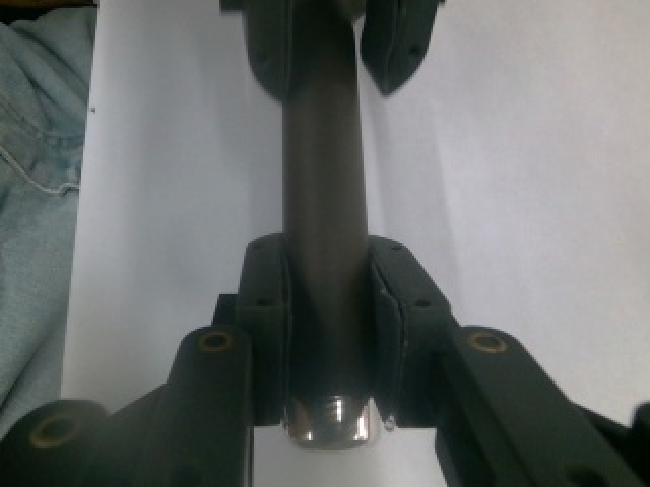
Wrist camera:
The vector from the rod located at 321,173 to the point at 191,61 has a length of 10.8 cm.
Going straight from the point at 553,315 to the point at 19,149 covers 27.5 cm.
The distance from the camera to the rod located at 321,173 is 9.1 cm.
